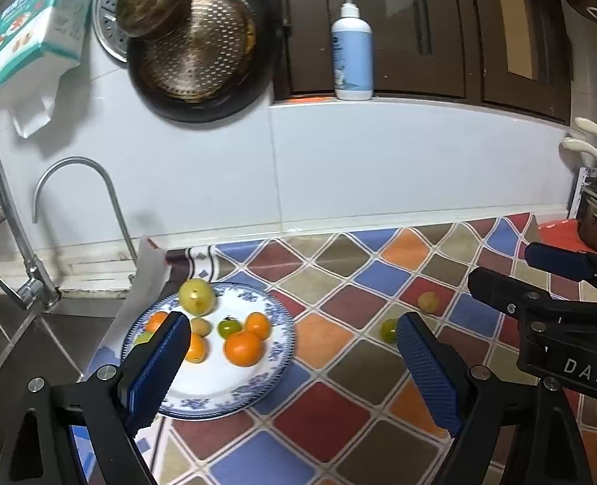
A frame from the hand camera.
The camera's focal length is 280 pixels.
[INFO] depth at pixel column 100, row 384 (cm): 6.1
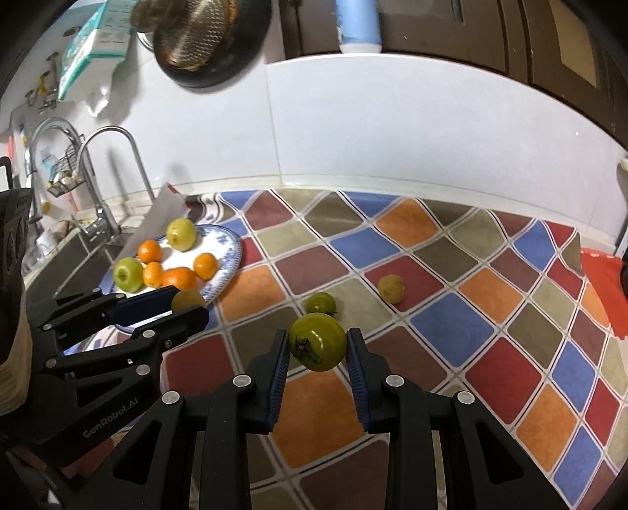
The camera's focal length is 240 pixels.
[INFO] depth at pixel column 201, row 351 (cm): 20.3
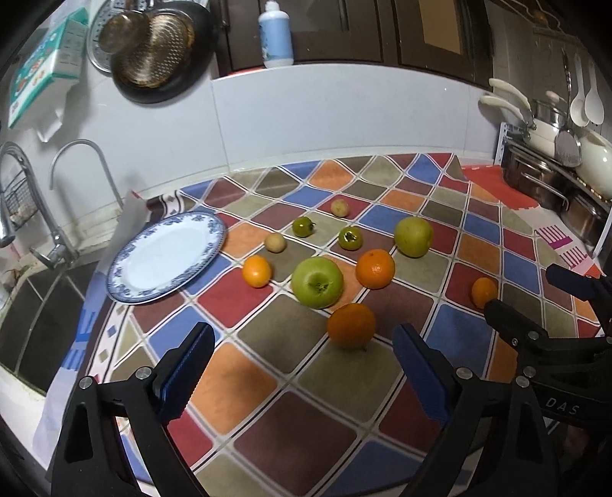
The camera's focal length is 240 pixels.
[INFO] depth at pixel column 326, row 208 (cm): 37.2
